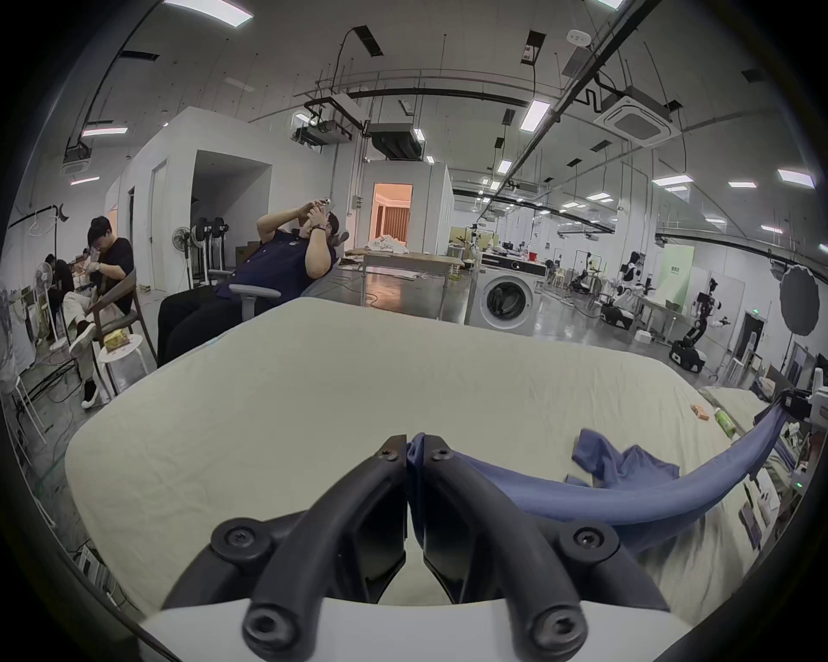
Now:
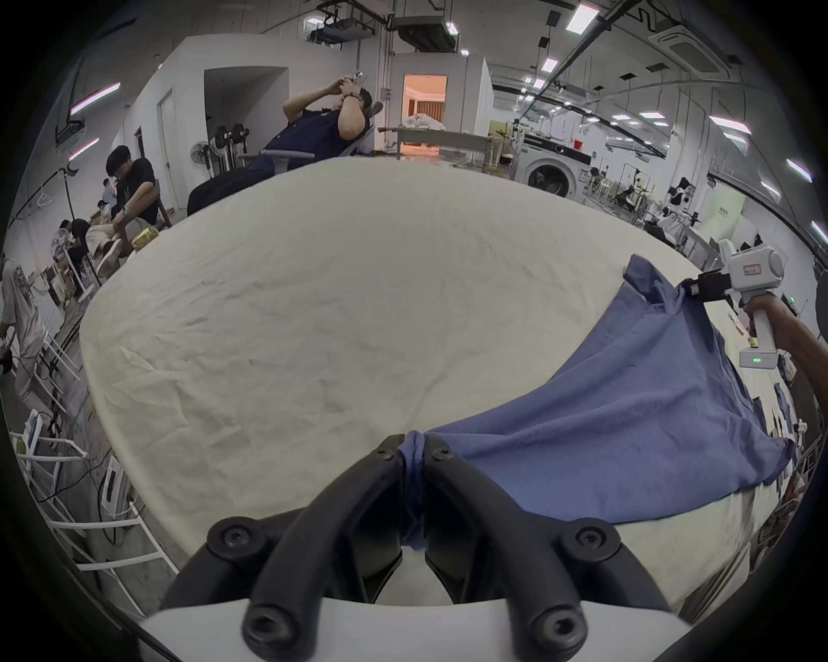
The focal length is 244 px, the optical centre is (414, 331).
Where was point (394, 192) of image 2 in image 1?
[351, 384]
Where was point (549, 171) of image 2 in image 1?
[507, 286]
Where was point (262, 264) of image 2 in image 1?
[238, 501]
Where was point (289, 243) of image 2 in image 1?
[257, 473]
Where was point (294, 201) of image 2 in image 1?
[257, 391]
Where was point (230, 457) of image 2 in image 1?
out of view
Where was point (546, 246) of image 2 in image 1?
[494, 452]
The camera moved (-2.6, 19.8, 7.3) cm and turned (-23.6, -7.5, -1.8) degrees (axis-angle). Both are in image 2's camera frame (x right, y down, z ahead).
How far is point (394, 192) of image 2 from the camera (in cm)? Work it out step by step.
Same point in image 1: (351, 384)
Lens distortion: too large to triangulate
Depth by eye ≈ 49.0 cm
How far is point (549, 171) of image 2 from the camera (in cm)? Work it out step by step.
Same point in image 1: (507, 286)
Lens distortion: too large to triangulate
Depth by eye ≈ 155.0 cm
